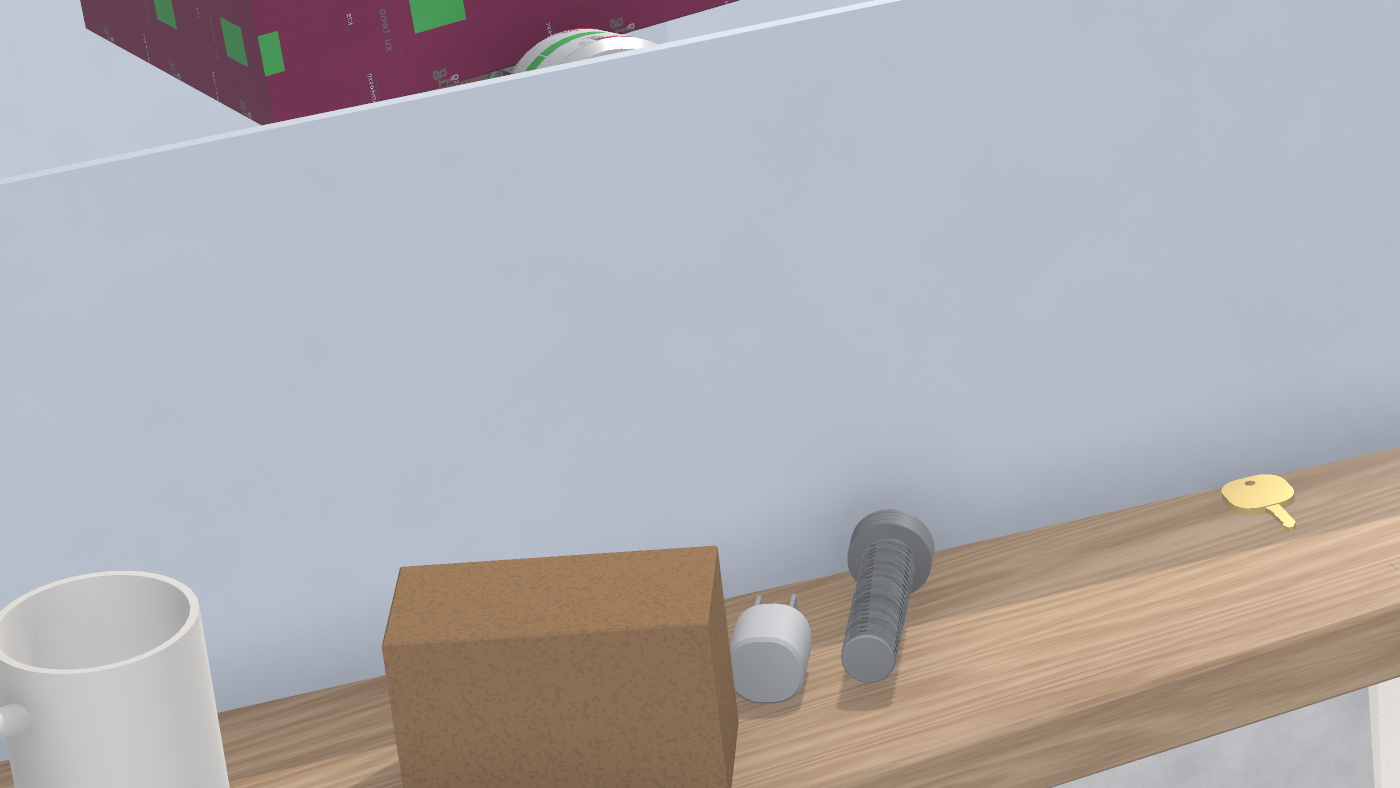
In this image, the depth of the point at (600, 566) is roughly 191 centimetres.
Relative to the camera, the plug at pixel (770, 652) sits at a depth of 195 centimetres.
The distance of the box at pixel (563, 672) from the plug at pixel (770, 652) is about 10 centimetres.
